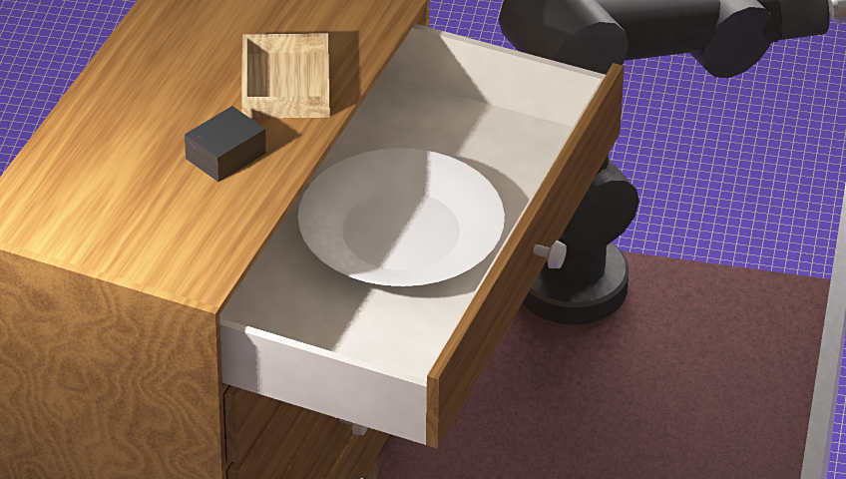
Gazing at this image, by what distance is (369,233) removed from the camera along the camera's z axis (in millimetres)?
3413

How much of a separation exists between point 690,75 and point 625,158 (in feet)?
0.770

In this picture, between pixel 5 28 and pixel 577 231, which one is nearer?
pixel 577 231

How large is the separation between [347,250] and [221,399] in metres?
0.220

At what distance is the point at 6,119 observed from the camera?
545.8 centimetres

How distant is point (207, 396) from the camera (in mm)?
3262

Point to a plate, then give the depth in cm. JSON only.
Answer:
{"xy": [401, 217], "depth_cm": 343.1}

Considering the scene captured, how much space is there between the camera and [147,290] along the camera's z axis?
10.517 feet

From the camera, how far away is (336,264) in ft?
11.002

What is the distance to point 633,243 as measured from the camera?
5.256m

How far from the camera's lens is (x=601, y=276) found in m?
3.949

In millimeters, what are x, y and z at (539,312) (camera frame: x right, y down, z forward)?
(133, 84, 3943)

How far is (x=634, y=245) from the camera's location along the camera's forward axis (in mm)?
5253

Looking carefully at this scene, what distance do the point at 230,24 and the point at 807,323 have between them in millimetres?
837

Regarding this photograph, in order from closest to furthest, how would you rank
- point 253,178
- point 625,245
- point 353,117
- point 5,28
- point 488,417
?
point 253,178 → point 353,117 → point 488,417 → point 625,245 → point 5,28

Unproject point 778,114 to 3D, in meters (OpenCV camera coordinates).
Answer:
(0.565, -0.199, 5.486)

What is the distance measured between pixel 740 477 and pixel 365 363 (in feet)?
2.383

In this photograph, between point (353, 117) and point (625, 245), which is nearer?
point (353, 117)
